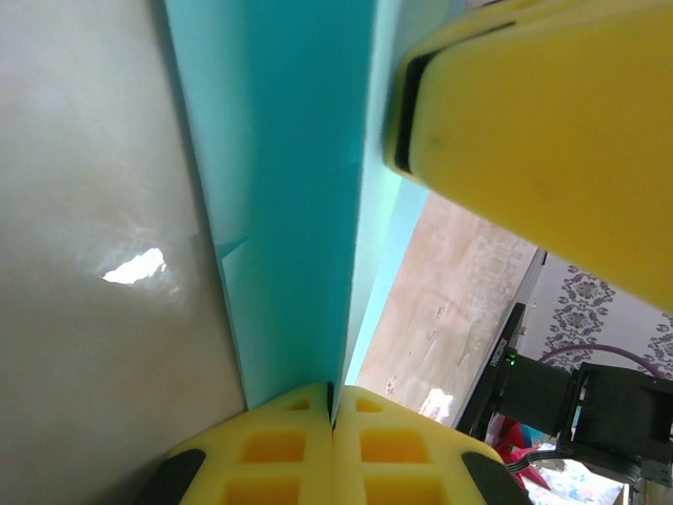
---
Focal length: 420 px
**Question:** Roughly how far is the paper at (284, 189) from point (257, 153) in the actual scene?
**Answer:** Approx. 0.7 cm.

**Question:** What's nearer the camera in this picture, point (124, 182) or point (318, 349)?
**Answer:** Point (124, 182).

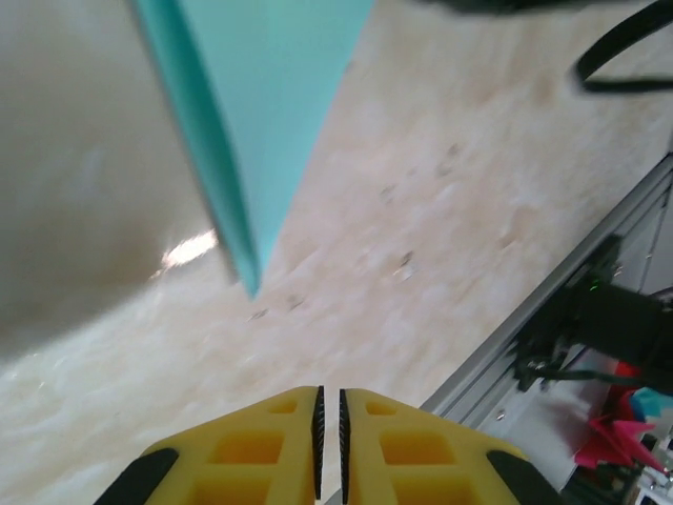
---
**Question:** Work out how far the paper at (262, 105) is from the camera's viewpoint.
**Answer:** Approx. 11.7 cm.

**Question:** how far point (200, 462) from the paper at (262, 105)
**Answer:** Approx. 9.3 cm.

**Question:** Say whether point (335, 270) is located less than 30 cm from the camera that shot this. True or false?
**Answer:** True.

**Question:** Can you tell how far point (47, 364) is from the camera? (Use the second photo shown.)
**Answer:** Approx. 10.0 cm.

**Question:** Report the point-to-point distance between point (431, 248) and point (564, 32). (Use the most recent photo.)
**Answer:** Approx. 14.4 cm.

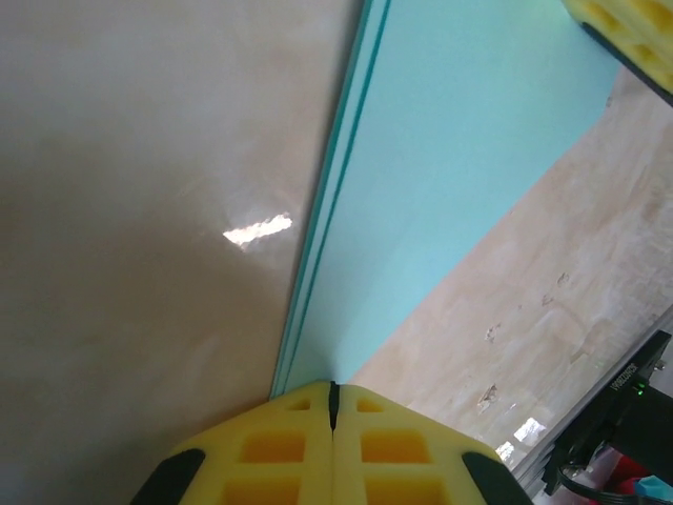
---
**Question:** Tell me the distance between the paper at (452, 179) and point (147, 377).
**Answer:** Approx. 7.1 cm.

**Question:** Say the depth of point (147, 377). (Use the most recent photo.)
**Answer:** Approx. 6.4 cm.

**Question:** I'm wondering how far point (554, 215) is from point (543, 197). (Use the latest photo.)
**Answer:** Approx. 1.4 cm.

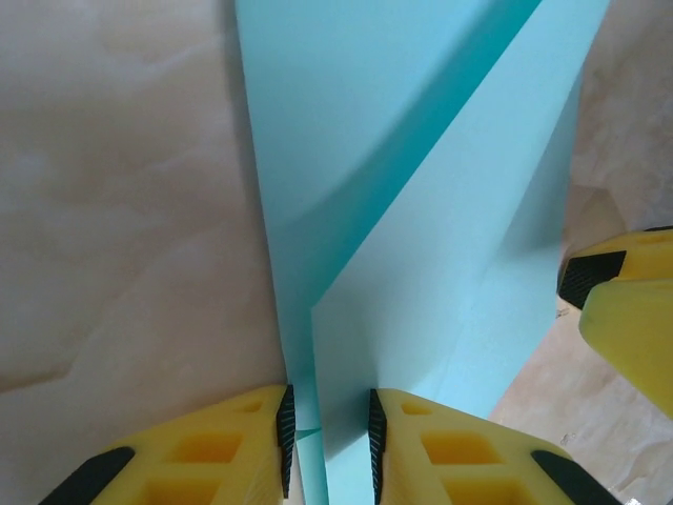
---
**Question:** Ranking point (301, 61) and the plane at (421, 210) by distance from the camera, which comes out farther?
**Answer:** The plane at (421, 210).

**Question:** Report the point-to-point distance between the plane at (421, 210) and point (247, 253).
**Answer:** Approx. 4.1 cm.

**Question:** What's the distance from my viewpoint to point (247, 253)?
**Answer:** Approx. 8.0 cm.

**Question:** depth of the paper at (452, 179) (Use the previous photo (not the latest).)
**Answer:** Approx. 9.1 cm.

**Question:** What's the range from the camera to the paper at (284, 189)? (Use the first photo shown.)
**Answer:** Approx. 5.9 cm.

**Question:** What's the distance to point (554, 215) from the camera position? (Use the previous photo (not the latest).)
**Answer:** Approx. 13.3 cm.

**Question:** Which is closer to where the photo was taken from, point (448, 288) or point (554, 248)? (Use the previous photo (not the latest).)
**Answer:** Point (448, 288).

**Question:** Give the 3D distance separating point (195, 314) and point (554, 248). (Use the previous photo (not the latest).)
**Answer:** Approx. 12.9 cm.

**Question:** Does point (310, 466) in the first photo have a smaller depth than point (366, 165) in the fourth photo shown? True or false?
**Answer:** True.

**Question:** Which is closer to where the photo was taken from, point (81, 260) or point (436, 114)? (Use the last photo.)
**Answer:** Point (81, 260).

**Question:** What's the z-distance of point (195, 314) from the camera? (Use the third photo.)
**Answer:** Approx. 6.4 cm.

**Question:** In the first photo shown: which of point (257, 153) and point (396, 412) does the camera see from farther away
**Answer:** Point (396, 412).

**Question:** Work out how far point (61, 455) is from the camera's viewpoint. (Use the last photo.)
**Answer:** Approx. 7.5 cm.

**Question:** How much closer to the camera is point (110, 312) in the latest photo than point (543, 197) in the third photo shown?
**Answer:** 5.1 cm.

